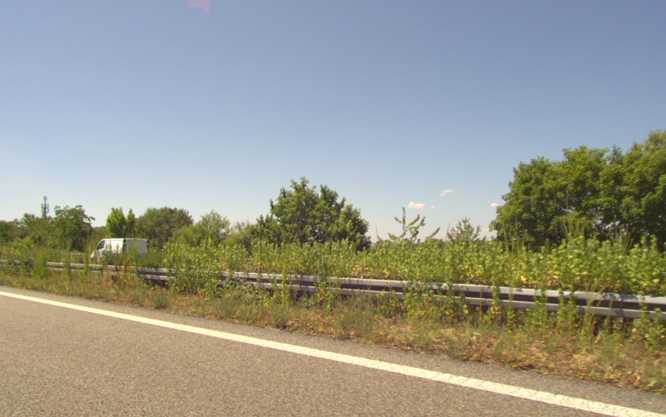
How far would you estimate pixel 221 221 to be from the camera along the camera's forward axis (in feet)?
171

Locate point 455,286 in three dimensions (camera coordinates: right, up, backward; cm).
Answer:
(188, -116, -773)

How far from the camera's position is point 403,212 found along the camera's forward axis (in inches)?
1479

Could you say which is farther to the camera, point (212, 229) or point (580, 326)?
point (212, 229)

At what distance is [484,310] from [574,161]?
87.8ft

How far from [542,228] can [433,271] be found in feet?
76.4

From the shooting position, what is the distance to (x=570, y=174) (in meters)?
29.4

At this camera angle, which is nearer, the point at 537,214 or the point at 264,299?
the point at 264,299

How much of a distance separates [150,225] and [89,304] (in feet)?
158

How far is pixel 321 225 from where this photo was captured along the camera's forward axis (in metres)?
42.3

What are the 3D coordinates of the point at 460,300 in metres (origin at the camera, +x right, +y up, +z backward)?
(1.96, -1.38, -7.73)

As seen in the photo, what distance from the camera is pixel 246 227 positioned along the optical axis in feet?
157

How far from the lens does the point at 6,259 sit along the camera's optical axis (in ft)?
68.9

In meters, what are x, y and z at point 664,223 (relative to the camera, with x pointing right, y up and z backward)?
(17.16, -0.79, -26.72)

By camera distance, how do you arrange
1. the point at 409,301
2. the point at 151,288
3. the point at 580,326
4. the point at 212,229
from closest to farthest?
the point at 580,326
the point at 409,301
the point at 151,288
the point at 212,229

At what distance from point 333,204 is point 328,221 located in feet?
6.86

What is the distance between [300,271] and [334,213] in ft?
115

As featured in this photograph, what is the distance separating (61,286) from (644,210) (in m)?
27.1

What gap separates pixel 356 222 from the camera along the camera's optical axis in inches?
1823

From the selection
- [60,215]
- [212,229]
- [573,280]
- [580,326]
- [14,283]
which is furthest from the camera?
[60,215]

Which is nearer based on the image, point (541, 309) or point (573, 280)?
point (541, 309)

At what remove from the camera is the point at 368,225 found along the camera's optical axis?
4558cm

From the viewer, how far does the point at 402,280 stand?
8.43 metres
